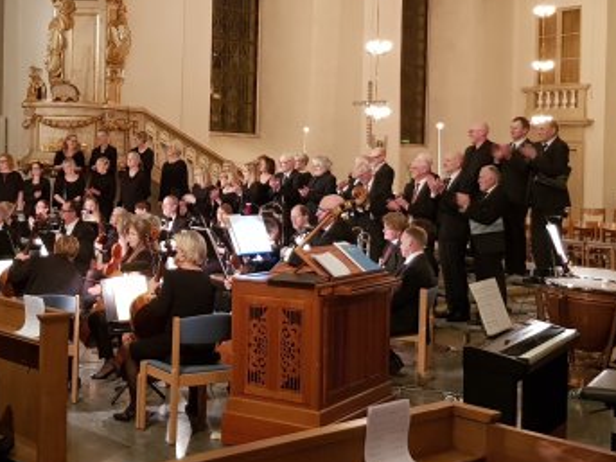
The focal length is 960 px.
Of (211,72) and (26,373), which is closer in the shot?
(26,373)

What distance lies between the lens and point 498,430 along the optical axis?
3.23 meters

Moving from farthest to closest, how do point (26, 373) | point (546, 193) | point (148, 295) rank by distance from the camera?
point (546, 193)
point (148, 295)
point (26, 373)

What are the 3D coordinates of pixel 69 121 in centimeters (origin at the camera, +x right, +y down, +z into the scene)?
(-340, -156, 1339)

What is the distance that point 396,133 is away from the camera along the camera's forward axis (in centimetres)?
1922

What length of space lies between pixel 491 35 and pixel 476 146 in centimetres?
1232

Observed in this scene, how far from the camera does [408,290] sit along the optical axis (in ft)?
23.4

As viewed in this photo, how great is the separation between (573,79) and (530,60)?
1145 mm

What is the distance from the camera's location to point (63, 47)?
13.6 m

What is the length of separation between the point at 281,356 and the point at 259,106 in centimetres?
1403

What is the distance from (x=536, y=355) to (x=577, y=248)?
9825 mm

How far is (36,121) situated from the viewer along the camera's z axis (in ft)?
44.0

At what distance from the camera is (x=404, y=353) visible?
8191 mm

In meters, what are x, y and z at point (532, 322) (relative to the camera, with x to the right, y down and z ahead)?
(1.24, 0.51, 5.56)

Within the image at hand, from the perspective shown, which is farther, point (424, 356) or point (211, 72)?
point (211, 72)

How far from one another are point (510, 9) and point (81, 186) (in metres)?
11.9

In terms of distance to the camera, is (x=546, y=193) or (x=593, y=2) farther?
(x=593, y=2)

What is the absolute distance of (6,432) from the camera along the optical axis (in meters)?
5.20

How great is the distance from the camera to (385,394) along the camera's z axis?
238 inches

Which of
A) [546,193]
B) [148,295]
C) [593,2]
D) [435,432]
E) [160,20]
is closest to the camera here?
[435,432]

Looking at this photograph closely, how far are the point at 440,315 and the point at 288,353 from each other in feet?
15.5

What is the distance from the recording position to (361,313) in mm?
5656

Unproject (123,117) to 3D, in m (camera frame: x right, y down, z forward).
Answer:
(-2.66, -1.63, 13.63)
